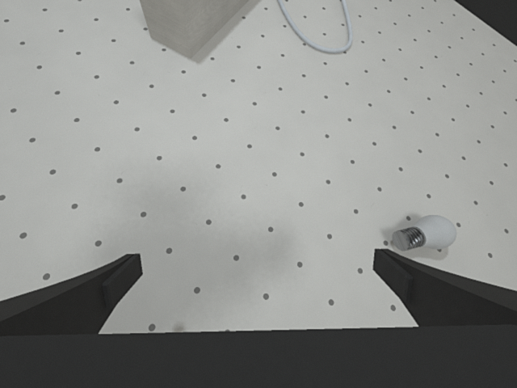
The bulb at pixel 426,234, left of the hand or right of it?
right
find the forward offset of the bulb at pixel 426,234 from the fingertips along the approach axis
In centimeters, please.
approximately 7.6 centimeters
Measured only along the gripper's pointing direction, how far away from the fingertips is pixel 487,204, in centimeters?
approximately 12.6 centimeters
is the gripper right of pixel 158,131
yep
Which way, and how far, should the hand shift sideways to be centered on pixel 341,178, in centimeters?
8.0 centimeters to the right
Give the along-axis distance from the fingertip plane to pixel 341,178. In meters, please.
approximately 0.121 meters
